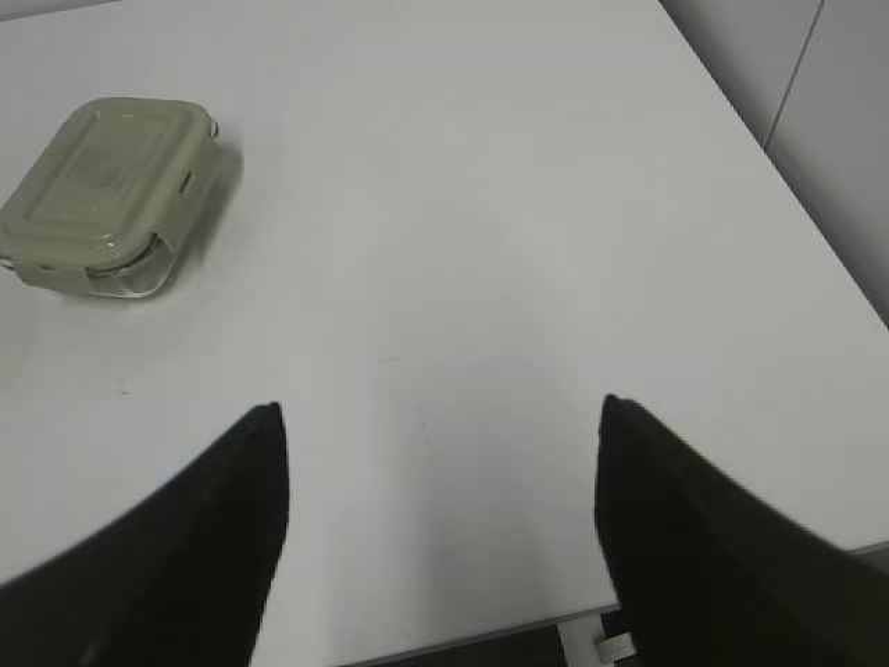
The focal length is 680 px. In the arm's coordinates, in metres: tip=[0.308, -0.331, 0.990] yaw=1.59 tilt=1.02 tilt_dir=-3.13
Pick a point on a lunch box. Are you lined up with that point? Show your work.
Lunch box: at (110, 195)
Going straight down, the gripper lands at: (427, 642)
Error right in the image ≈ -0.182 m
Error up in the image ≈ 0.231 m
Image right, in the arm's axes = (cos(yaw), sin(yaw)) = (cos(1.59), sin(1.59)) = (-0.019, 1.000)
Image up, in the arm's axes = (-sin(yaw), cos(yaw)) = (-1.000, -0.019)
Move = error right × image right + error up × image up = -0.182 × (-0.019, 1.000) + 0.231 × (-1.000, -0.019) = (-0.228, -0.186) m
Goal = tip + move = (0.308, -0.331) + (-0.228, -0.186) = (0.080, -0.517) m
Distance to move = √((-0.228)² + (-0.186)²) = 0.294 m
Lined up (within 0.02 m)? 0.294 ≥ 0.02, so no
